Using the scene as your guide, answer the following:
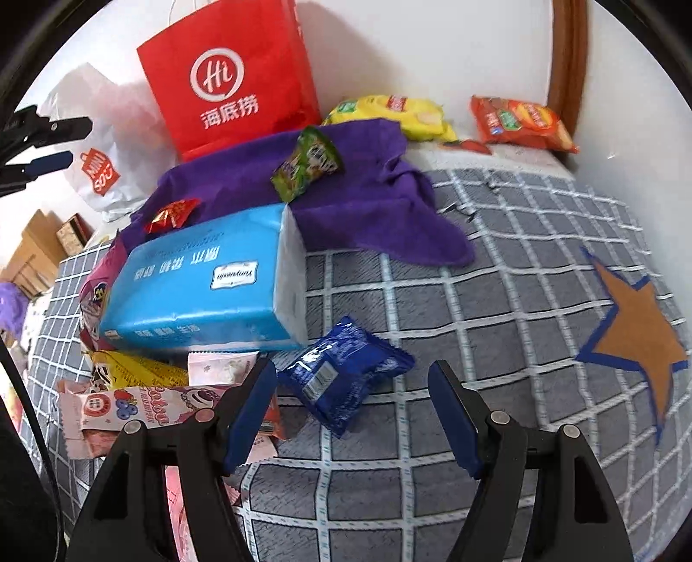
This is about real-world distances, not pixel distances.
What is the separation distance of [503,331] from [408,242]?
9.1 centimetres

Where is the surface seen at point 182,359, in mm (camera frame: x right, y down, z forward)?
(-121, 47, 161)

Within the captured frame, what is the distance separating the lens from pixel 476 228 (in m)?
0.203

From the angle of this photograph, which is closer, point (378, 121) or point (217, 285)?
point (217, 285)

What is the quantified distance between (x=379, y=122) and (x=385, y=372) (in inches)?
11.94

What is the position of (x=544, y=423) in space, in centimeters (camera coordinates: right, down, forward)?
(11.1, 7.4, 11.0)

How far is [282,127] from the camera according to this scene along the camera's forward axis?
12.26 inches

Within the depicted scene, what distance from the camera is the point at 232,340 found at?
145 millimetres

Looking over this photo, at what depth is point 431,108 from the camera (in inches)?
12.61

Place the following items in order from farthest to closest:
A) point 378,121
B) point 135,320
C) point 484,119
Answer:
point 484,119
point 378,121
point 135,320

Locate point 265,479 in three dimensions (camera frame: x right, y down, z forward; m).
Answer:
(-0.048, 0.103, 0.117)

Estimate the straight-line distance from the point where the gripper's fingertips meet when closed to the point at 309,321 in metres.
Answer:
0.061

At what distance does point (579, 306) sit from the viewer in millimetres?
148

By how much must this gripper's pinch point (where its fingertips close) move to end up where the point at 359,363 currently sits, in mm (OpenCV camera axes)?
(3, 0, 9)

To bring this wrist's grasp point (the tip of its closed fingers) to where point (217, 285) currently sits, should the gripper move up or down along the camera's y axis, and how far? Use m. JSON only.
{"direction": "up", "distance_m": 0.041}

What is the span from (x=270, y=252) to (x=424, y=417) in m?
0.125

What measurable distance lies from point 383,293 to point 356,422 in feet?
0.287

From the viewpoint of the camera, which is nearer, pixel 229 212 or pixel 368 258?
pixel 368 258

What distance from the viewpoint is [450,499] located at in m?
0.100

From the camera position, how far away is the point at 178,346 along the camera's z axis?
149mm

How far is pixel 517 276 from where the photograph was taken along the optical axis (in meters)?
0.173

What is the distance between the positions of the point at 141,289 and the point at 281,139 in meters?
0.274

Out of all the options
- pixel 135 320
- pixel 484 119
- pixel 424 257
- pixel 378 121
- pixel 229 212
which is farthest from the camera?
pixel 484 119

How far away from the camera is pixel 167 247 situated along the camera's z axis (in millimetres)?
158

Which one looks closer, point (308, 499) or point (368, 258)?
point (308, 499)

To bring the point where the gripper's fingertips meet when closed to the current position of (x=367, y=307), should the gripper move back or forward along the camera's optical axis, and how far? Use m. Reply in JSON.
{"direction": "forward", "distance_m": 0.050}

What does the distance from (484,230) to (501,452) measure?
0.189m
